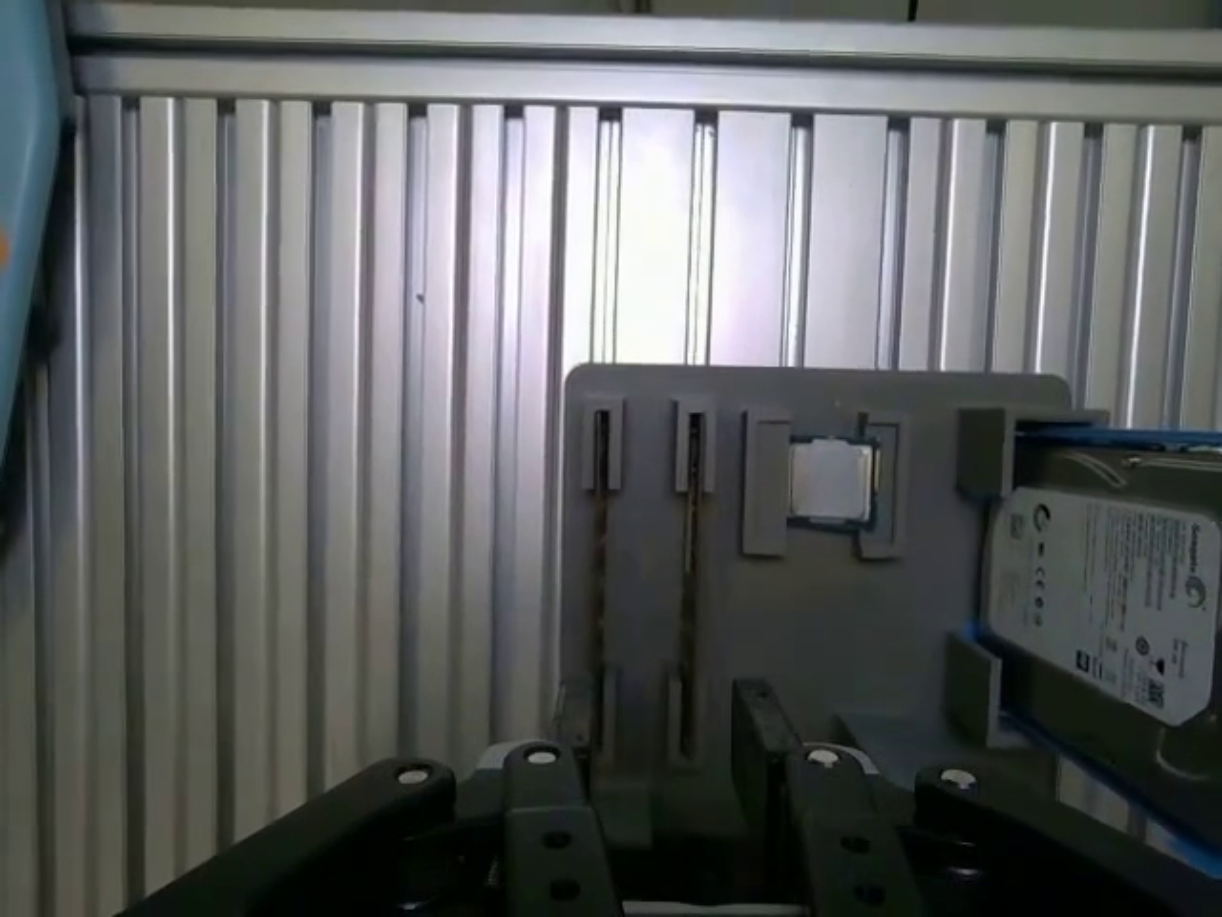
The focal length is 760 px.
Query: If the square silver processor chip at (829, 469) were stacked directly on top of the hard drive, which way would the square silver processor chip at (829, 469) have to shift sideways in the image: right or left?
Result: right
Query: After a horizontal flip of the image, would the hard drive sit on the right side of the square silver processor chip at (829, 469)?
Result: no
